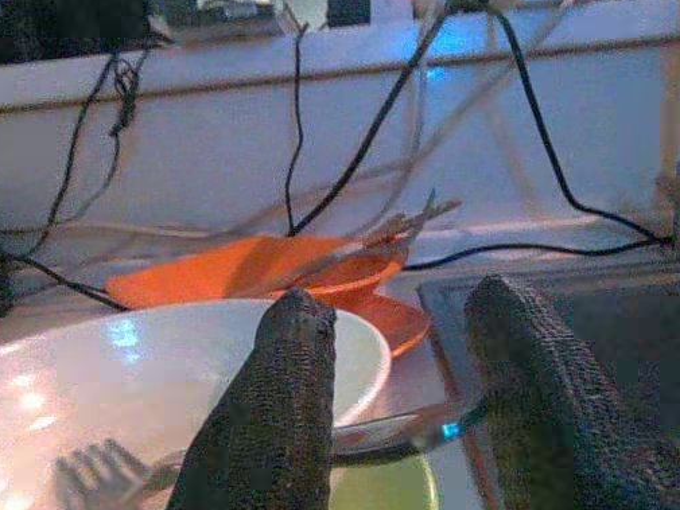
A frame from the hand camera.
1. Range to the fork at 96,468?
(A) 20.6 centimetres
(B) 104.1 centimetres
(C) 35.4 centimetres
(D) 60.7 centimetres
A
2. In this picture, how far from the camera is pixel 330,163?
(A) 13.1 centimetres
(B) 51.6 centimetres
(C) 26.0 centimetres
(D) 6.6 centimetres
B
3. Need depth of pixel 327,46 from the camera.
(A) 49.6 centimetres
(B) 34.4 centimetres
A
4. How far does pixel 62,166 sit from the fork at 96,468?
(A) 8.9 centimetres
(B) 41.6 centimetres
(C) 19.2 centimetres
B
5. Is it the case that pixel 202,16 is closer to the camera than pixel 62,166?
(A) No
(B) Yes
B
